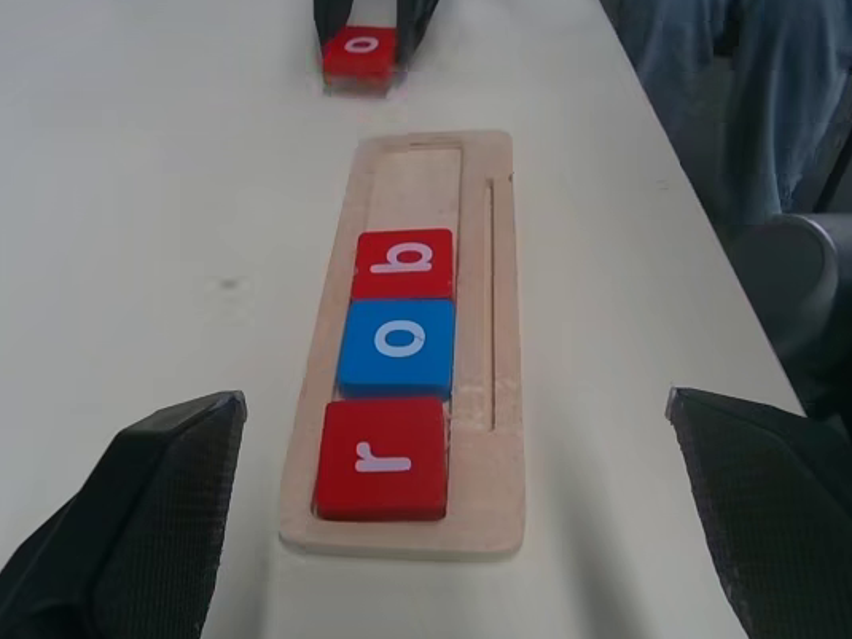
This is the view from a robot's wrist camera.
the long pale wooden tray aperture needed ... 0.058 m
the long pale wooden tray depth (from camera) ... 0.221 m
